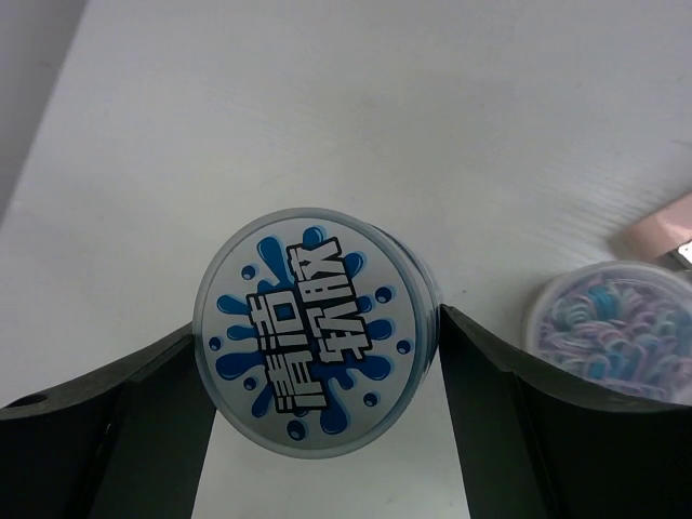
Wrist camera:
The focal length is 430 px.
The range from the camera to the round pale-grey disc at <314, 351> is 0.108 m.
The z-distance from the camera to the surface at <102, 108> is 0.304 m.
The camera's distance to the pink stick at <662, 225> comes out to 0.165 m.
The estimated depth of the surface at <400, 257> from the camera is 0.106 m.
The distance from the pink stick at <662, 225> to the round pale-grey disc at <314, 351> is 0.148 m.
